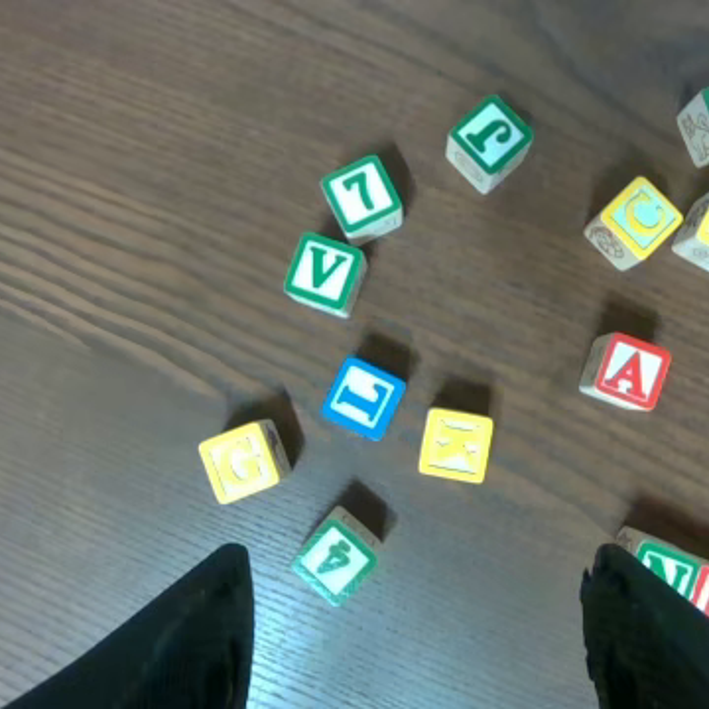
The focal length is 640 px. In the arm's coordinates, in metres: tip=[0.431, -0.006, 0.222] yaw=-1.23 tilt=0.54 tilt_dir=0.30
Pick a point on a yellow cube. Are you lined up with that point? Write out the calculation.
Yellow cube: pixel (451, 455)
Where the gripper would land: (400, 459)
Offset right in the image ~ 0.024 m
Offset up in the image ~ 0.004 m
Image right, in the arm's axes = (cos(yaw), sin(yaw)) = (cos(-1.23), sin(-1.23)) = (0.334, -0.942)
Image up, in the arm's axes = (-sin(yaw), cos(yaw)) = (0.942, 0.334)
Move = offset right * image right + offset up * image up = 0.024 * (0.334, -0.942) + 0.004 * (0.942, 0.334) = (0.012, -0.021) m
New position = tip + move = (0.431, -0.006) + (0.012, -0.021) = (0.443, -0.027) m
Length of the move = sqrt(0.012**2 + (-0.021)**2) = 0.024 m
Lined up (within 0.02 m)? 0.024 >= 0.02, so no
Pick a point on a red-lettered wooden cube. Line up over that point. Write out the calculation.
Red-lettered wooden cube: pixel (627, 365)
Where the gripper would land: (400, 459)
Offset right in the image ~ 0.104 m
Offset up in the image ~ 0.046 m
Image right, in the arm's axes = (cos(yaw), sin(yaw)) = (cos(-1.23), sin(-1.23)) = (0.334, -0.942)
Image up, in the arm's axes = (-sin(yaw), cos(yaw)) = (0.942, 0.334)
Move = offset right * image right + offset up * image up = 0.104 * (0.334, -0.942) + 0.046 * (0.942, 0.334) = (0.078, -0.083) m
New position = tip + move = (0.431, -0.006) + (0.078, -0.083) = (0.509, -0.089) m
Length of the move = sqrt(0.078**2 + (-0.083)**2) = 0.114 m
Lined up to begin with (within 0.02 m)? 0.114 >= 0.02, so no
